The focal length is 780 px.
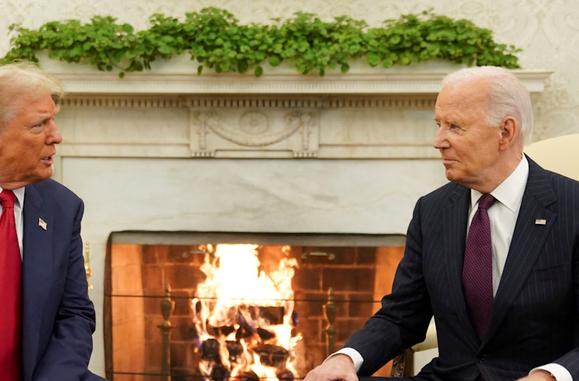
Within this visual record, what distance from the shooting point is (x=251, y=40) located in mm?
3442

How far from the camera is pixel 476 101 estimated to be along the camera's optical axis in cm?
210

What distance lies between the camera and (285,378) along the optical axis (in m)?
3.74

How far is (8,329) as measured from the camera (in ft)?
6.35

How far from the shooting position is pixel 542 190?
2.09 meters

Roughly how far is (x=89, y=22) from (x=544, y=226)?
254 centimetres

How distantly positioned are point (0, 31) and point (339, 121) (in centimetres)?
173

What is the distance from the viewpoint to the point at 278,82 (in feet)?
11.4

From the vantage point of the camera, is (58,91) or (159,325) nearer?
(58,91)

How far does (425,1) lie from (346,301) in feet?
4.91

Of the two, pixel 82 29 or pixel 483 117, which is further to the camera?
pixel 82 29

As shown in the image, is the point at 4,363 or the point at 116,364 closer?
the point at 4,363

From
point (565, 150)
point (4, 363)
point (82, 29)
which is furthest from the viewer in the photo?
point (82, 29)

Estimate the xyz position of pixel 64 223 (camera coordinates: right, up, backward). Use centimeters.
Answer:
(-63, -9, -216)

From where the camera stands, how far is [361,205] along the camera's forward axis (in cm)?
374

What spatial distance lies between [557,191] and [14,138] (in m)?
1.43

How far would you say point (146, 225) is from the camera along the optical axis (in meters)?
3.72

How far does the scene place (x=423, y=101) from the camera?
3641 mm

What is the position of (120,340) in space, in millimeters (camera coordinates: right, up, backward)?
(-824, -729, -3732)

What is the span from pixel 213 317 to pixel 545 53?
203cm

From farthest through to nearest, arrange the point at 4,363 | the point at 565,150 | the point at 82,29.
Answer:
the point at 82,29 > the point at 565,150 > the point at 4,363

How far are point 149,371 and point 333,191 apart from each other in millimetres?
1250

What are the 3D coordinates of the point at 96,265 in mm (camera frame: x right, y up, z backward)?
(-935, -365, -3720)
